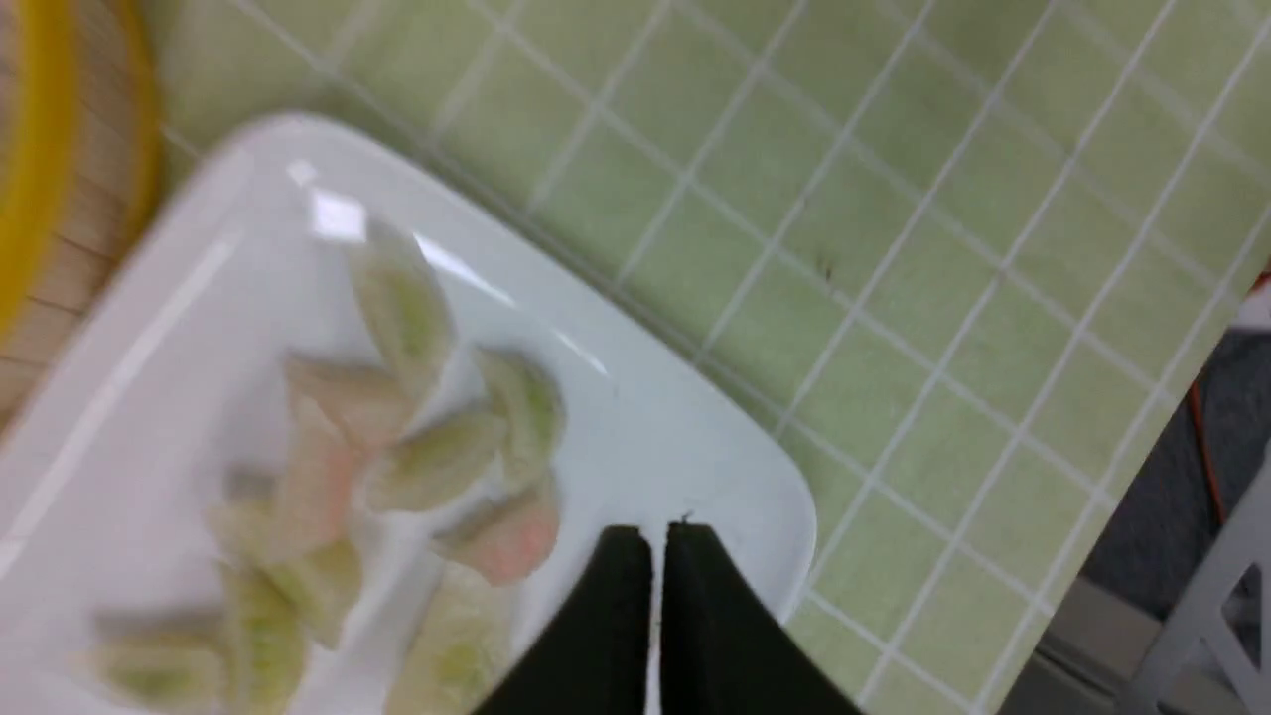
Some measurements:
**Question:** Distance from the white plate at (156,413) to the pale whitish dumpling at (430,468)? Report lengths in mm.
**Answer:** 89

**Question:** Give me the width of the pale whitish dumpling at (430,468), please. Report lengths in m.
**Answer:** 0.024

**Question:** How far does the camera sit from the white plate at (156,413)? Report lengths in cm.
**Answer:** 29.3

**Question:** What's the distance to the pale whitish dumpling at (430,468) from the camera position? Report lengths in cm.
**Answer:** 30.6

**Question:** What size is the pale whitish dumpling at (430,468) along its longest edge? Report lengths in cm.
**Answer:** 5.3

